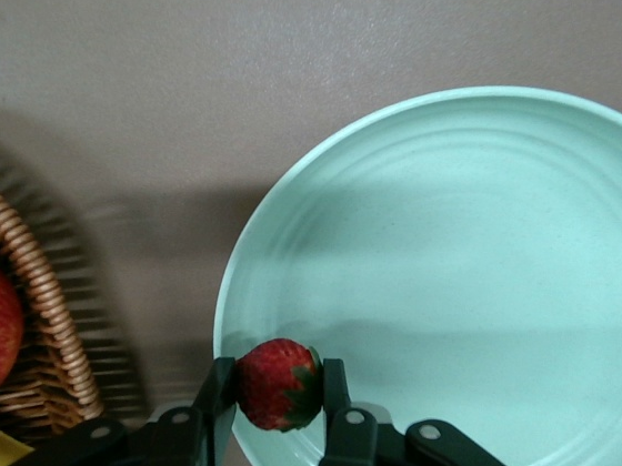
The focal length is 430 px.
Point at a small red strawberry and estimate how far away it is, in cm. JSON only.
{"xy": [280, 380], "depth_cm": 14.6}
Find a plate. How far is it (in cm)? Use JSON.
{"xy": [458, 249], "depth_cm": 17.6}
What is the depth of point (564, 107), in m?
0.144
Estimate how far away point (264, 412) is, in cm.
14.7
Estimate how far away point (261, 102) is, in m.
0.172
